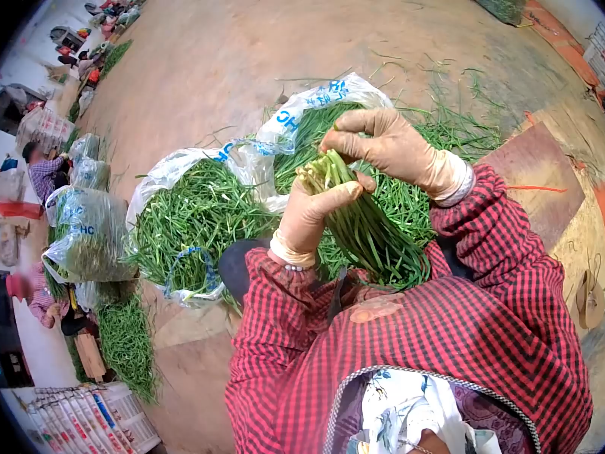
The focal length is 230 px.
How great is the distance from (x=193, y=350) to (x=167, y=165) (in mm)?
915

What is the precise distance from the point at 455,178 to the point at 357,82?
0.595 meters

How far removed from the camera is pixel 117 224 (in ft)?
3.448

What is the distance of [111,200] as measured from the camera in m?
1.096

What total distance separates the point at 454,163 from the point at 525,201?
1.598 ft

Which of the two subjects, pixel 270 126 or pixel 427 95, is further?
pixel 427 95

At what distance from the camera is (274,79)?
1.047m

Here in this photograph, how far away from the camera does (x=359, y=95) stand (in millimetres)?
711

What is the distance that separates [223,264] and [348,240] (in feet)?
0.971

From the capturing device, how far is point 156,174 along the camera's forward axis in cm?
56.4

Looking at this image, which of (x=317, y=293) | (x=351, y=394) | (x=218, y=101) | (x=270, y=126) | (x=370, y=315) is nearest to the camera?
(x=351, y=394)

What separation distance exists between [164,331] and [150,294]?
0.227 meters

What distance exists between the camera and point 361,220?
0.935ft

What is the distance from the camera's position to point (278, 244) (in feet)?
0.931

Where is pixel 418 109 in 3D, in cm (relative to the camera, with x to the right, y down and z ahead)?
(47.8, -50.0, 79.4)

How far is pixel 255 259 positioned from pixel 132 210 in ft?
2.110

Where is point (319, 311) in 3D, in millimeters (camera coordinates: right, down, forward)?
(34, 173, 456)

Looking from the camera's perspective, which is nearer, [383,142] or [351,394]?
[351,394]

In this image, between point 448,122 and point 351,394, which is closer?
point 351,394

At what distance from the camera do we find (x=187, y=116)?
1227 mm

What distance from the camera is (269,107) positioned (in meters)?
1.027

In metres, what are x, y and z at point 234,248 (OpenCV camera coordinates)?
(-0.147, 0.046, 0.488)

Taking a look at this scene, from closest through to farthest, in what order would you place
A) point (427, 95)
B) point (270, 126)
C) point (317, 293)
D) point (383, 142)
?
point (383, 142) < point (317, 293) < point (270, 126) < point (427, 95)
